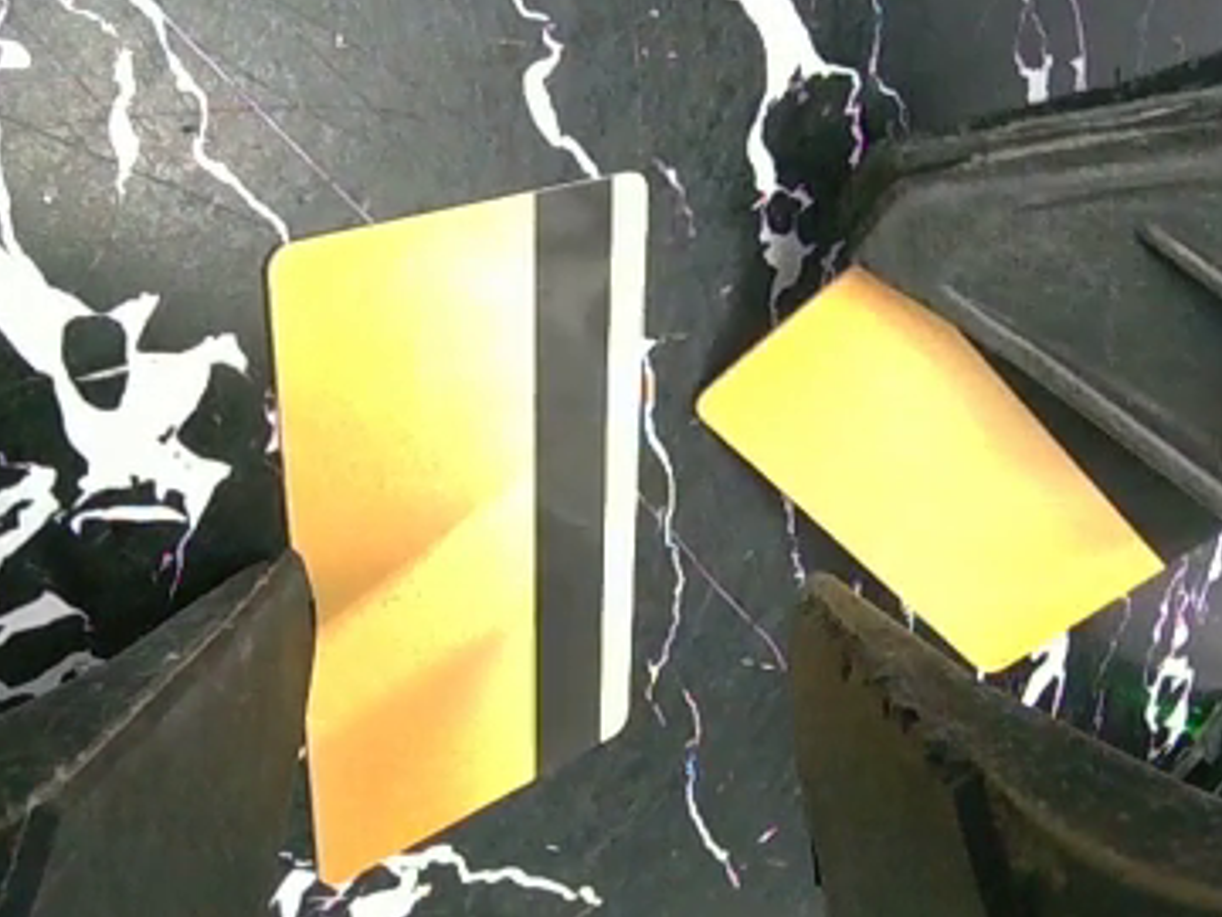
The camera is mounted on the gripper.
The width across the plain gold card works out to 0.04 m.
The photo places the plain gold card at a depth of 0.20 m.
